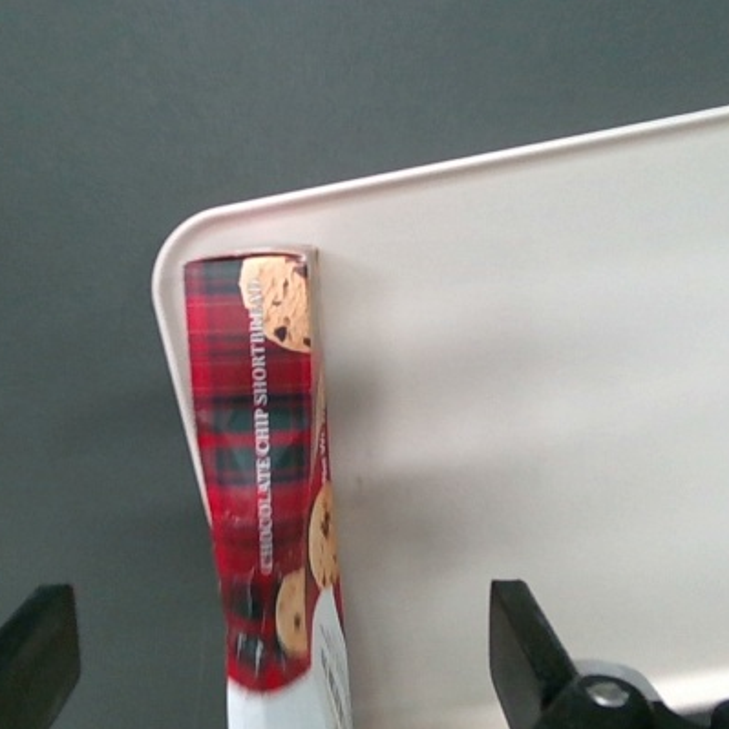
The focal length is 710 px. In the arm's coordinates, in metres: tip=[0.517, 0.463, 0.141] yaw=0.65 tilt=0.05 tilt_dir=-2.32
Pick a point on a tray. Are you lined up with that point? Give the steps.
Tray: at (620, 348)
Where the gripper would land: (289, 536)
Error right in the picture ≈ 0.121 m
Error up in the picture ≈ 0.035 m
Picture right, in the arm's axes = (cos(yaw), sin(yaw)) = (cos(0.65), sin(0.65)) = (0.796, 0.605)
Picture up, in the arm's axes = (-sin(yaw), cos(yaw)) = (-0.605, 0.796)
Move = error right · picture right + error up · picture up = 0.121 · (0.796, 0.605) + 0.035 · (-0.605, 0.796) = (0.075, 0.101) m
Goal = tip + move = (0.517, 0.463) + (0.075, 0.101) = (0.592, 0.564) m
Distance to move = √(0.075² + 0.101²) = 0.126 m
Lined up (within 0.02 m)? 0.126 ≥ 0.02, so no
